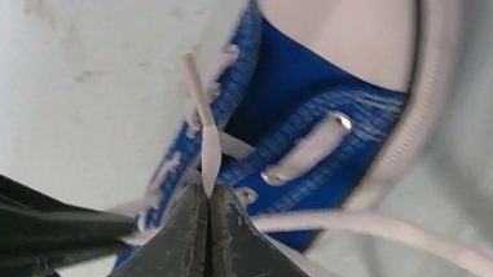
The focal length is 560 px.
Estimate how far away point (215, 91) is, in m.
0.224
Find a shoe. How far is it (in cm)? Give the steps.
Pixel: (330, 73)
Endpoints: (244, 14), (436, 118)
Span in pixels = √((436 - 244)² + (118 - 14)²) = 218 px
Real span ≈ 8.2 cm
Depth = focal length · real span / span in pixels = 560 · 8.2 / 218 = 21.1 cm
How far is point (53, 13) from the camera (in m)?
0.358
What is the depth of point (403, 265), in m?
0.243
